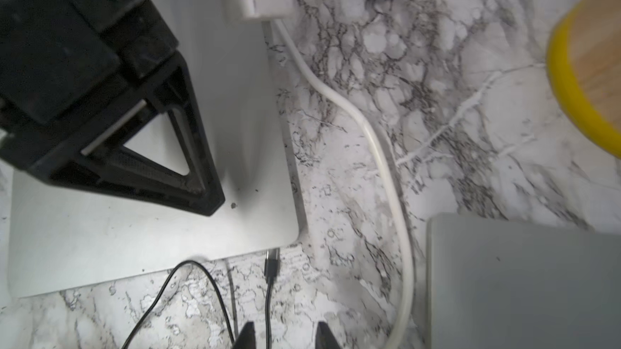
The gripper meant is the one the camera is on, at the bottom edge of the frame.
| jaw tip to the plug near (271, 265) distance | 3.3 in |
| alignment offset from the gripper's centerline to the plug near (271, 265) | 0.5 in left; 1.2 in down |
